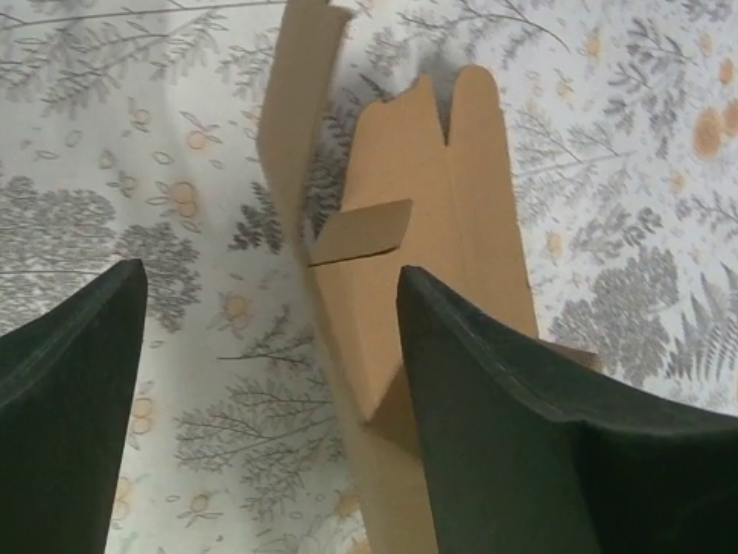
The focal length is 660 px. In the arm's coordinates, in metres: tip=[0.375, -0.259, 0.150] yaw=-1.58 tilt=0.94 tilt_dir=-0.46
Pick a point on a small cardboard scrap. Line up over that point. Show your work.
Small cardboard scrap: at (426, 207)
Where the gripper would land: (101, 224)
Gap right in the image ≈ 0.163 m
Gap up in the image ≈ 0.002 m
Image right, in the arm's axes = (cos(yaw), sin(yaw)) = (cos(-1.58), sin(-1.58)) = (-0.009, -1.000)
Image up, in the arm's axes = (-sin(yaw), cos(yaw)) = (1.000, -0.009)
Move = gap right * image right + gap up * image up = 0.163 * (-0.009, -1.000) + 0.002 * (1.000, -0.009) = (0.001, -0.163) m
Goal = tip + move = (0.375, -0.259) + (0.001, -0.163) = (0.376, -0.422) m
Length of the move = sqrt(0.001^2 + (-0.163)^2) = 0.163 m
Lined up before the move (within 0.02 m)? 0.163 >= 0.02, so no
